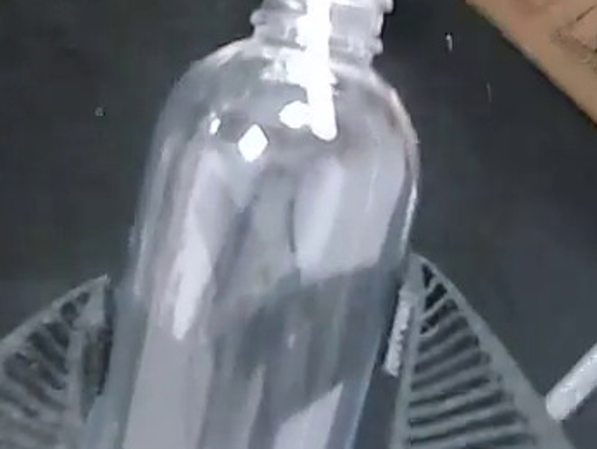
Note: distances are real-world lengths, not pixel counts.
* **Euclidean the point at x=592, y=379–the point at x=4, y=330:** 16.7 centimetres.
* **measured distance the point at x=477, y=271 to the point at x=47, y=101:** 13.5 centimetres.
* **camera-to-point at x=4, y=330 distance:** 20.7 centimetres.
